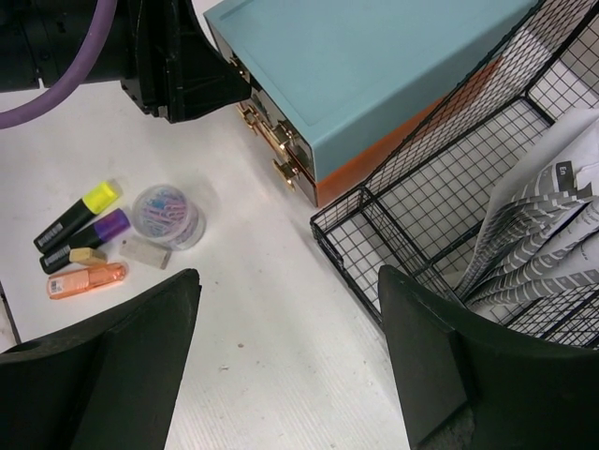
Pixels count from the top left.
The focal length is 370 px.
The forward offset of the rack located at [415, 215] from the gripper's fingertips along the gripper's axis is 0.185 meters.
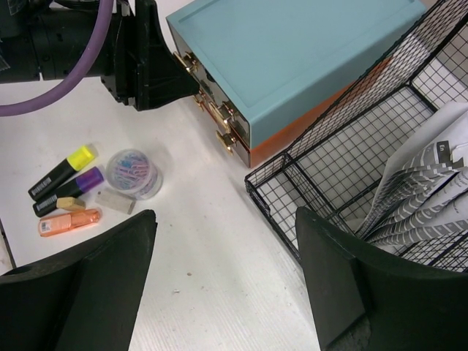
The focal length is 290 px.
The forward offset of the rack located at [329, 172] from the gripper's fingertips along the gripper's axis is 0.185 meters.
